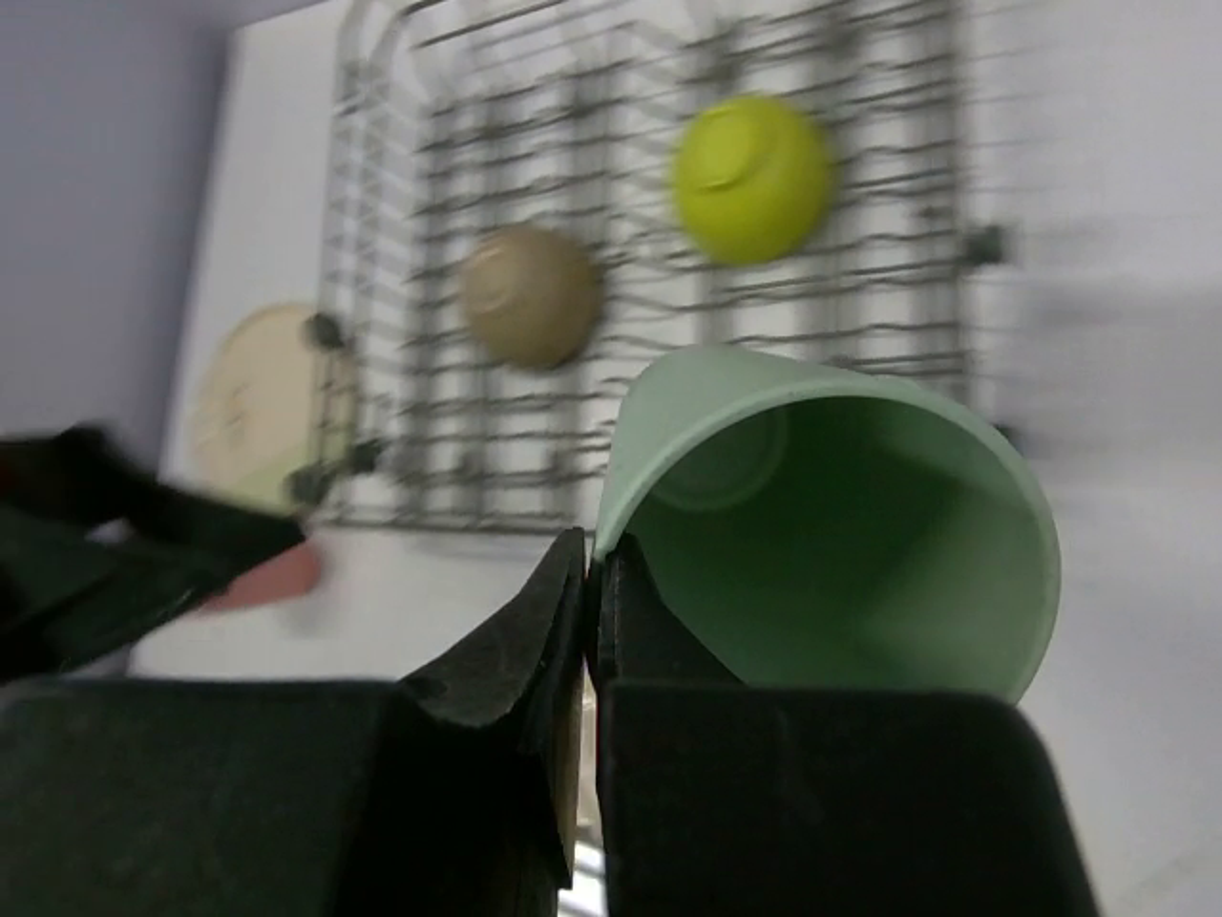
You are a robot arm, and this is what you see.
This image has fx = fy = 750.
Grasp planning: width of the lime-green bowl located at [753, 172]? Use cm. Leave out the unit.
10.2
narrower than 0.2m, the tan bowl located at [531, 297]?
Yes.
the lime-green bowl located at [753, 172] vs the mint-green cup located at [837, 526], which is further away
lime-green bowl
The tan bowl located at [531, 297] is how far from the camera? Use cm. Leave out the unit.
52.0
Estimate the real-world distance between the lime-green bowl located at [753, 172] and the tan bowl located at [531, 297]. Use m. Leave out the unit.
0.169
